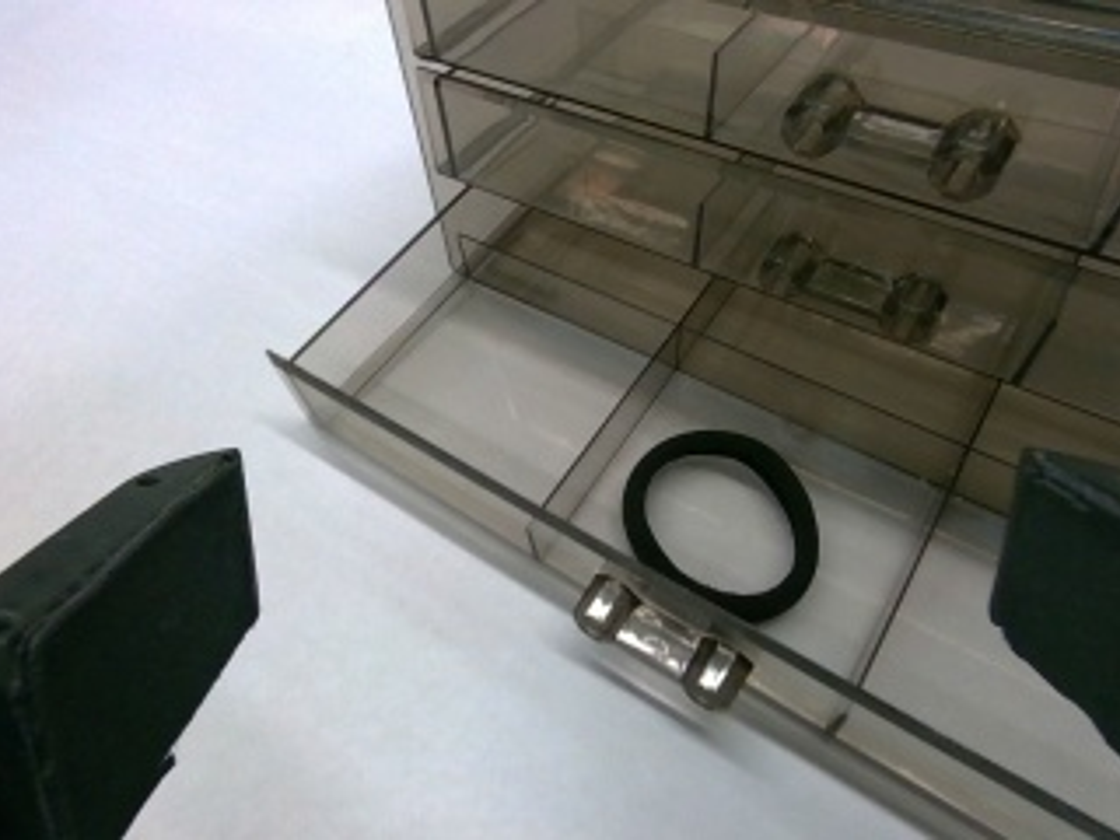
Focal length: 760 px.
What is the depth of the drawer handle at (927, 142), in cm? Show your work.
Real size: about 3.5 cm
Endpoints: (789, 108), (1007, 162)
Size in the image = sqrt((1007 - 789)^2 + (162 - 108)^2) = 225 px
Depth = focal length * real size / size in the image = 760 * 3.5 / 225 = 11.8 cm
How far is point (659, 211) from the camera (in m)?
0.174
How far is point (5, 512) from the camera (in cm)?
20.2
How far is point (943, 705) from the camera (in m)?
0.153
